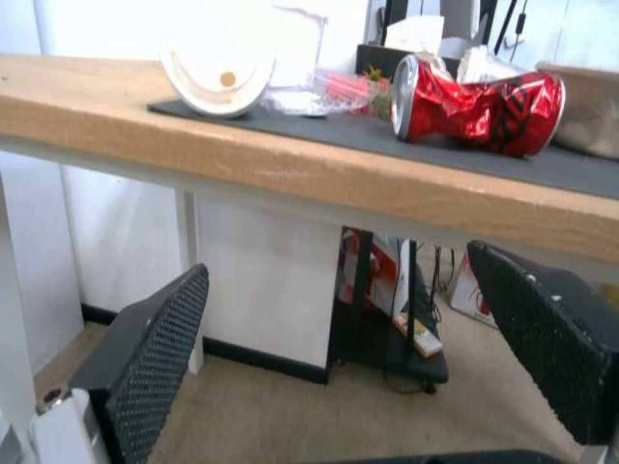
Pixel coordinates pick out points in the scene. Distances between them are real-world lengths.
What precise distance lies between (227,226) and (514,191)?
2.824 ft

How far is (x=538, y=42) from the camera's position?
7.175ft

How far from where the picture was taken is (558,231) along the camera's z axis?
18.2cm

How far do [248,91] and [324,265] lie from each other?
74.7 centimetres

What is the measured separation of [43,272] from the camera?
0.936 meters

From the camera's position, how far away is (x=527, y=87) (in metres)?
0.246

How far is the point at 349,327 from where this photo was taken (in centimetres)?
116.4

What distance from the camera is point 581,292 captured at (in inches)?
3.14

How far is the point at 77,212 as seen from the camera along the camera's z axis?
1.018m

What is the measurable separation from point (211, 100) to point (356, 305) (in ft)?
3.119

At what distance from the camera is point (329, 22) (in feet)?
2.386

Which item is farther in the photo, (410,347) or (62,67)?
(410,347)

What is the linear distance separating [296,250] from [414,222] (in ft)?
2.510

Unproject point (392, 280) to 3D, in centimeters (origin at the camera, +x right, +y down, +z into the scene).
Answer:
(29.5, 11.4, 114.1)

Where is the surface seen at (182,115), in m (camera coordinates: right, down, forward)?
(-0.096, -0.070, 0.237)

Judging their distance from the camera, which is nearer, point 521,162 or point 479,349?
point 521,162

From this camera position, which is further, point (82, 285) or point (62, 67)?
point (82, 285)

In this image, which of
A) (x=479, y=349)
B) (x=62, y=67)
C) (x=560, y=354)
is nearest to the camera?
(x=560, y=354)

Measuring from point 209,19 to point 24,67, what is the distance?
0.288 metres

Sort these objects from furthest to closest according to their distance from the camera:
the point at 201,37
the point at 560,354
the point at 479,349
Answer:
1. the point at 479,349
2. the point at 201,37
3. the point at 560,354

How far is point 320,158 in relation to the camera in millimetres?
196

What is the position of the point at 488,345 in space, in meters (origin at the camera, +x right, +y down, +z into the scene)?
(0.776, 0.351, 1.375)

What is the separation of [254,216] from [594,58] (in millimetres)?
2592
